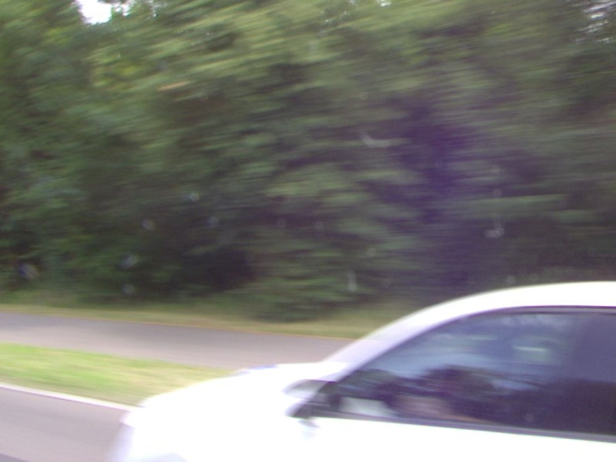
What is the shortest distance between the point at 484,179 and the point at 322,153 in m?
4.14

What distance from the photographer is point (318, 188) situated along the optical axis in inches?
531

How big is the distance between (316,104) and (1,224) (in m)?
16.0

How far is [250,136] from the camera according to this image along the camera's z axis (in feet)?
45.8

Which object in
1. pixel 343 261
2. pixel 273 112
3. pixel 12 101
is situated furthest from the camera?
pixel 12 101

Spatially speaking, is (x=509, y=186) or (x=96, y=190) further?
(x=96, y=190)

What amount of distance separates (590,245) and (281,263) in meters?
6.38

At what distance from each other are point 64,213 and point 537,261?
41.6 ft

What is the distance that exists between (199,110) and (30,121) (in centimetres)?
1146

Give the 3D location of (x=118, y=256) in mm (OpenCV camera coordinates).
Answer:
(-5227, 706, 20779)

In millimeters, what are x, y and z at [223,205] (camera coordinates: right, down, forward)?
(-1692, -502, 14861)

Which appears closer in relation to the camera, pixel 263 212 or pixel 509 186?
pixel 509 186

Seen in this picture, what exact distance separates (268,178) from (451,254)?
20.9 feet

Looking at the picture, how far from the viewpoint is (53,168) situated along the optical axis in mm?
24059

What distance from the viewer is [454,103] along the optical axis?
1321cm

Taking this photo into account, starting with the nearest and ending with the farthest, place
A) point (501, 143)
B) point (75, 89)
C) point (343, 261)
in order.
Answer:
point (501, 143), point (343, 261), point (75, 89)

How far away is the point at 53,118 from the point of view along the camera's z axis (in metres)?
23.9

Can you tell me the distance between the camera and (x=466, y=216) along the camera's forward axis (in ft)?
40.7

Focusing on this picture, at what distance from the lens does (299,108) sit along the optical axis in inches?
555

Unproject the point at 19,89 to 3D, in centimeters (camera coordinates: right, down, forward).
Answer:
(-887, -427, 2385)

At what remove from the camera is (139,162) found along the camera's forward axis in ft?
62.0

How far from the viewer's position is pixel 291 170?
14.5m
